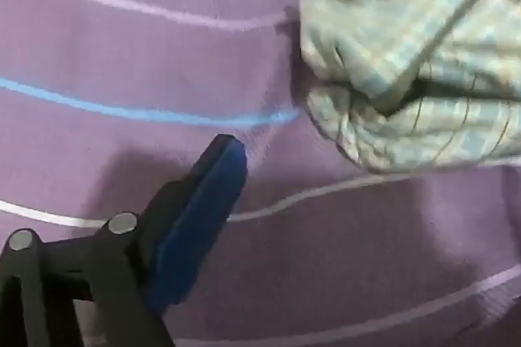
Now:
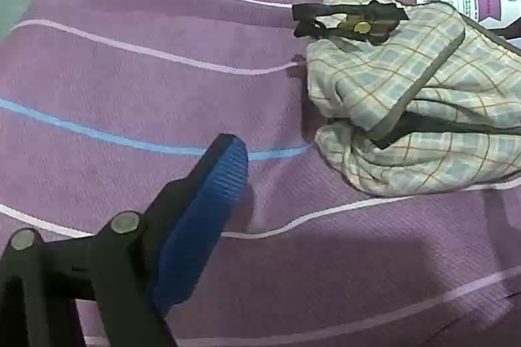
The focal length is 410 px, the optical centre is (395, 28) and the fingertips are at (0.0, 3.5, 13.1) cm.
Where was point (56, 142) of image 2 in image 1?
[22, 112]
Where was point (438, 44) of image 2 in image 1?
[454, 0]
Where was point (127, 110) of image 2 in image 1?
[98, 71]
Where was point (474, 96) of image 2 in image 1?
[495, 61]
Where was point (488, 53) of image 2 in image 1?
[508, 12]
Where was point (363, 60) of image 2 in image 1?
[367, 15]
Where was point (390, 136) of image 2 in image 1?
[399, 104]
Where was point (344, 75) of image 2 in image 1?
[346, 32]
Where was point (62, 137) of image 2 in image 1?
[28, 105]
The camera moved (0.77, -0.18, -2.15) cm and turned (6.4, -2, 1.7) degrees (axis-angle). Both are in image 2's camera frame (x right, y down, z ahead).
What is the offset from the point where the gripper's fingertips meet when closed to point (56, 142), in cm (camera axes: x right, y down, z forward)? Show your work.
In image 1: (22, 112)
Lens distortion: too large to triangulate
Depth ≈ 11.5 cm
Right of the camera ≈ -13.4 cm
Down from the camera ≈ 4.5 cm
From the fingertips = (right, down, depth) - fingertips = (-13.4, 4.5, 11.5) - (0.0, 3.5, 13.1) = (-13.4, 1.0, -1.6) cm
Between the fingers? no
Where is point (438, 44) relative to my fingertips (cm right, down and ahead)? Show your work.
In image 1: (454, 0)
Lens distortion: small
Without the rotation = (454, 0) rotated by (-6.4, 2, -1.7) degrees = (468, 44)
Parallax in x = 468 - 438 = 30 px
Pixels from centre = 468 - 395 = 73 px
Depth = (focal length × move right - pixels from centre × move ahead) / parallax = (410 × 0.77 - 73 × (-2.15)) / 30 = (315.7 - (-156.95)) / 30 = 472.65 / 30 = 15.8 cm
Right of the camera = (x - centre x) × depth / focal length = (438 - 395) × 15.8 / 410 = 1.7 cm
Down from the camera = (y - centre y) × depth / focal length = (44 - 28) × 15.8 / 410 = 0.6 cm
From the fingertips = (right, down, depth) - fingertips = (1.7, 0.6, 15.8) - (0.0, 3.5, 13.1) = (1.7, -2.9, 2.7) cm
Between the fingers? no
